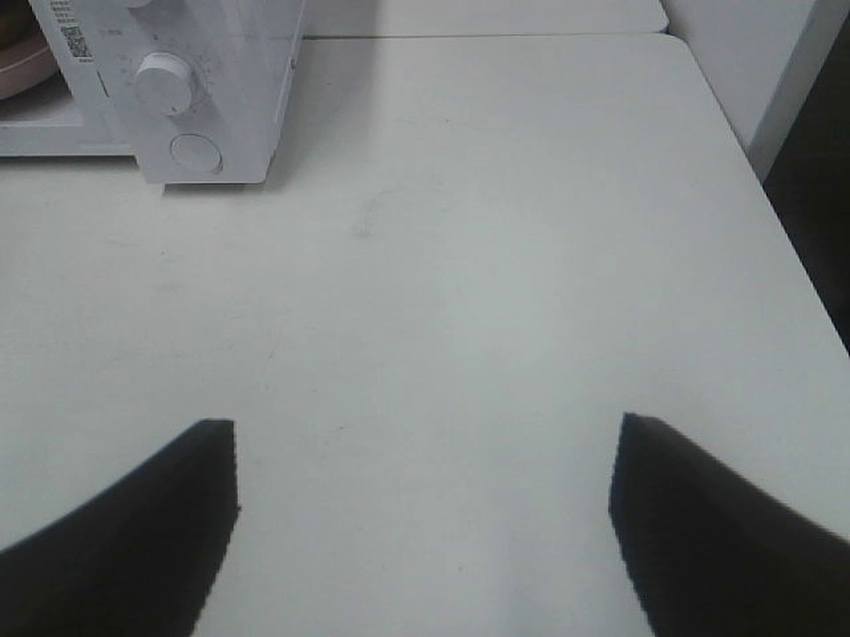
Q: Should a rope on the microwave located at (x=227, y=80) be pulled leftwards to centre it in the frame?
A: no
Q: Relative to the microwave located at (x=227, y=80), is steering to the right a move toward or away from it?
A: away from
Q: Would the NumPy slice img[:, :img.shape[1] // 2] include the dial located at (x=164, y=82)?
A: yes
